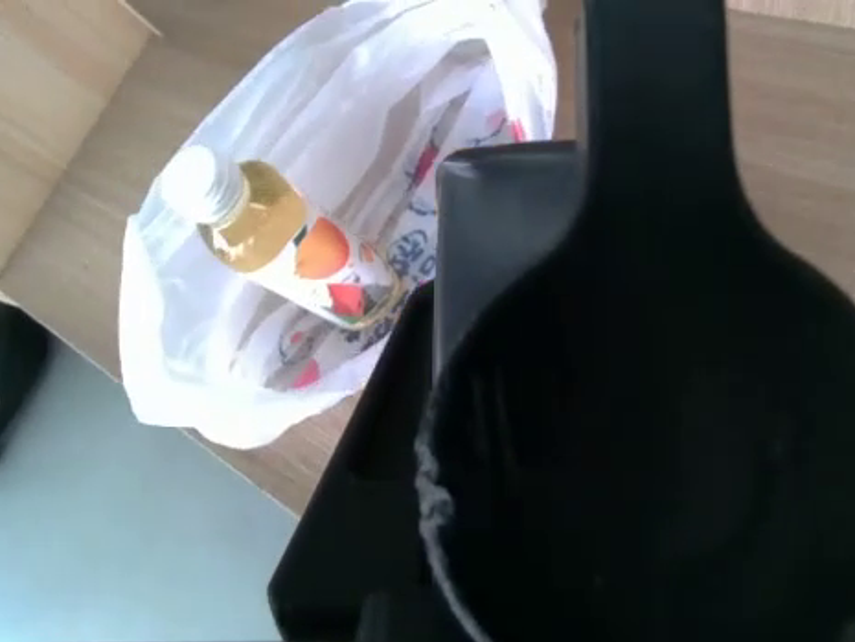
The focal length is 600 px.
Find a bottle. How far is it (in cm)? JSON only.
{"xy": [269, 238], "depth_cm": 34.8}
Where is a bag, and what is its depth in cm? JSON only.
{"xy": [401, 81], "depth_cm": 48.4}
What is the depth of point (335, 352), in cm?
46.7
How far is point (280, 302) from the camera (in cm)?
48.6
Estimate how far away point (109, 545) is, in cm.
141.1
